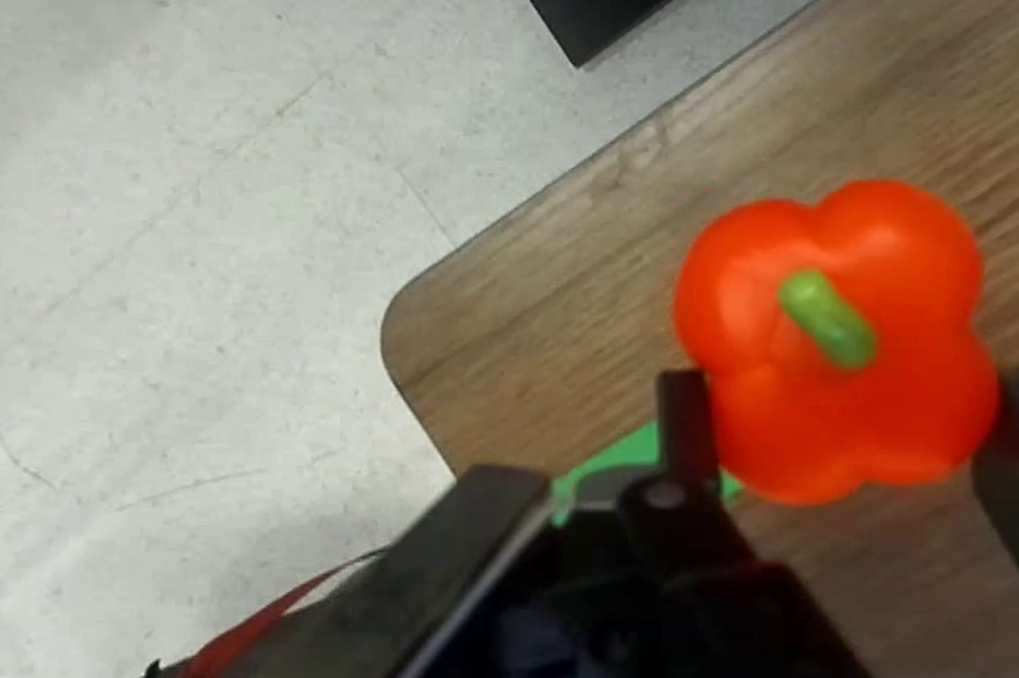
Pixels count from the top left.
A gripper closing on the orange pepper located at (857, 390) needs an opening of about 4.0 cm.
The orange pepper located at (857, 390) is at a depth of 15.0 cm.
